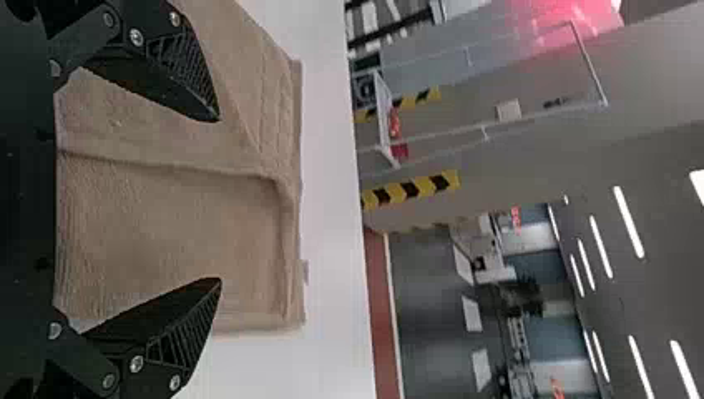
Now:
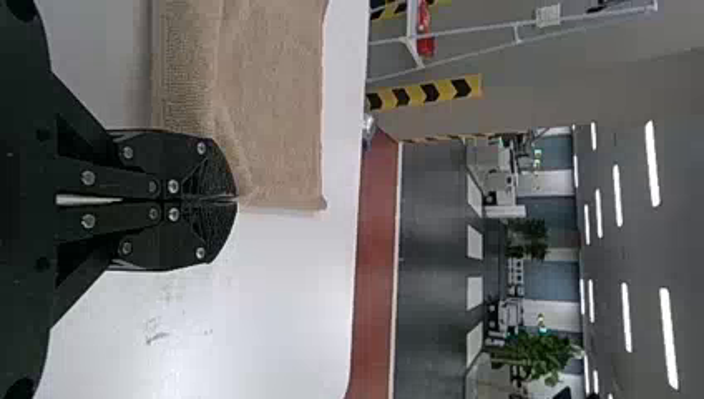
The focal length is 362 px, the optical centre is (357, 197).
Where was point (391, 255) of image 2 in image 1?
[392, 354]
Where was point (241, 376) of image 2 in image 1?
out of view
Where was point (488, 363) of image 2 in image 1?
out of view
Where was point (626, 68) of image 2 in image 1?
[593, 153]
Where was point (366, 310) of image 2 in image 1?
out of view
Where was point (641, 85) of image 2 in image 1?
[609, 164]
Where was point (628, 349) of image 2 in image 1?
out of view
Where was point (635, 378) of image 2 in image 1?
out of view
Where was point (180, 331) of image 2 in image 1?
out of view
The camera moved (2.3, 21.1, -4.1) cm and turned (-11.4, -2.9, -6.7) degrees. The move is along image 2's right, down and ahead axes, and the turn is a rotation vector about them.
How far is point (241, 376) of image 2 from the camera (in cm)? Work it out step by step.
In image 1: out of view, so can't triangulate
Depth by eye ≈ 34.0 cm
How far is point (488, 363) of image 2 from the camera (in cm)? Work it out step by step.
In image 1: out of view, so can't triangulate
Depth by eye ≈ 768.3 cm
